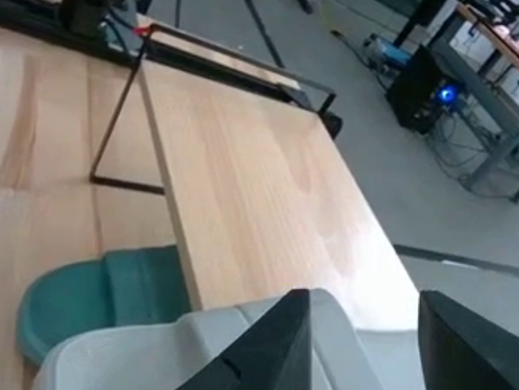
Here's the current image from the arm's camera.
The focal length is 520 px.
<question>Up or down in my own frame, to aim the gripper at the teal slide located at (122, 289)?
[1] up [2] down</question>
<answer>2</answer>
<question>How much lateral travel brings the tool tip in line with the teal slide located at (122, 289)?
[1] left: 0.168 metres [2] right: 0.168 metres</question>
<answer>1</answer>
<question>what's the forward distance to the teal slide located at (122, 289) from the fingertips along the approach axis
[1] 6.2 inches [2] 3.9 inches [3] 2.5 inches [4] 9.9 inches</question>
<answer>4</answer>
